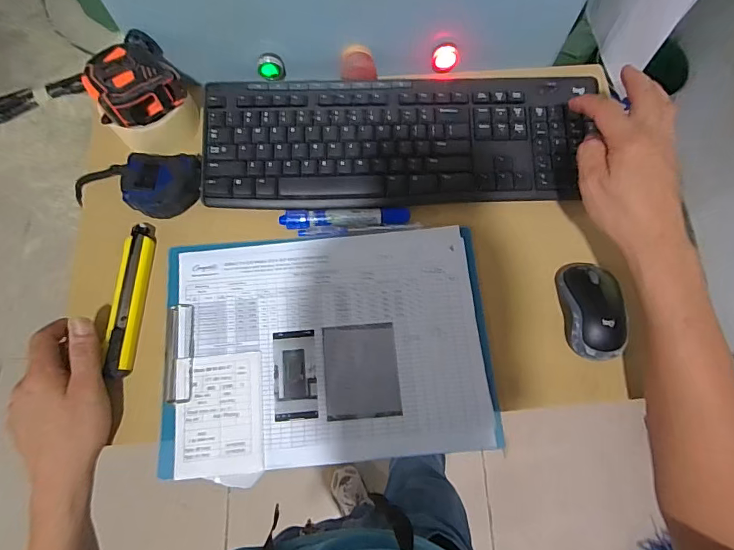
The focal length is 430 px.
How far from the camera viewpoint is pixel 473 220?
464 millimetres

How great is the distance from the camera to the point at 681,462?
34.7 cm

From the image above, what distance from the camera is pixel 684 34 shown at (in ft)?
4.61

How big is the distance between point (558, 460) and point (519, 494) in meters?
0.17

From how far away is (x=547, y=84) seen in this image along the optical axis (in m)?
0.48

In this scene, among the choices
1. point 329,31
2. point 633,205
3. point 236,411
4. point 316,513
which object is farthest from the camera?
point 316,513

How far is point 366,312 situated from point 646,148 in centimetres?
28.5

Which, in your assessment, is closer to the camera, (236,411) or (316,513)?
(236,411)

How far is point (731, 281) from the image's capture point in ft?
4.39

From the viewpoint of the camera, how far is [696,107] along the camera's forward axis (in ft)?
4.67

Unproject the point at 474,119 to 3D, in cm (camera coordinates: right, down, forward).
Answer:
(11.8, -17.1, 47.3)

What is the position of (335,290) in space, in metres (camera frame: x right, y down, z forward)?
(-0.033, 0.016, 0.444)

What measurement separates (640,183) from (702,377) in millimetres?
161

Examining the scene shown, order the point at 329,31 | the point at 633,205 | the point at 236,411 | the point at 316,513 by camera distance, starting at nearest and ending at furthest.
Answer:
the point at 633,205 < the point at 236,411 < the point at 329,31 < the point at 316,513

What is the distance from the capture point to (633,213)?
14.23 inches

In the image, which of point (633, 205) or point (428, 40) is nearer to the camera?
point (633, 205)

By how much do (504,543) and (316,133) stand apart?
1439 mm

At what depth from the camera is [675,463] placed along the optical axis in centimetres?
35.3

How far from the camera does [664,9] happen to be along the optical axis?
43.1cm

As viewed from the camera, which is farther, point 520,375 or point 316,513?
point 316,513

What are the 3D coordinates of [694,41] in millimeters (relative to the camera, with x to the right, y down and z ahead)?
(1049, -746, 1382)

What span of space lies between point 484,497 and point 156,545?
1029 mm

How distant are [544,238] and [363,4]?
1.020ft
